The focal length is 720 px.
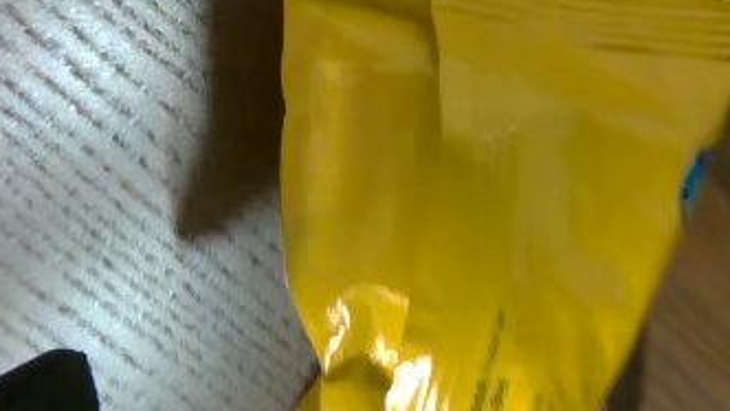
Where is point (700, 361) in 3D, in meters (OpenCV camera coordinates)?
(0.059, 0.027, 0.124)

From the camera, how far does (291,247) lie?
0.310 feet

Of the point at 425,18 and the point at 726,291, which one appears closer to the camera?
the point at 425,18

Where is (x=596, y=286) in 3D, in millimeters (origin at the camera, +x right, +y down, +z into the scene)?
(29, 10, 89)

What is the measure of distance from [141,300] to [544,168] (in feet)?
0.233

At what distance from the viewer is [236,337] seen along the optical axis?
12.5 cm

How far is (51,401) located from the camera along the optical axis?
0.298 feet

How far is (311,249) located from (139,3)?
0.138ft

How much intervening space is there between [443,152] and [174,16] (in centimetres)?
4.3

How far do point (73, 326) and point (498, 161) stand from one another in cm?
7.9

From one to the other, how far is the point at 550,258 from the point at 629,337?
0.016m

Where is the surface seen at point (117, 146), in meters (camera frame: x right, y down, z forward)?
(-0.037, -0.009, 0.109)

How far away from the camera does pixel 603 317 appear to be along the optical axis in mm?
90

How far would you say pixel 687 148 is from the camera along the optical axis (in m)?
0.090

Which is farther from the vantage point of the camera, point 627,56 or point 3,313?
point 3,313

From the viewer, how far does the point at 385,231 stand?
0.089 meters

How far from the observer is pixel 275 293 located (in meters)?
0.120

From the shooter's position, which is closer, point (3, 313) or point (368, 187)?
point (368, 187)

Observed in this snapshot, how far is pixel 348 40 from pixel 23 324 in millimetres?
77

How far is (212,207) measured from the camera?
11.4 centimetres

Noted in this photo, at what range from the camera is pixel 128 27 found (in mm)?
101
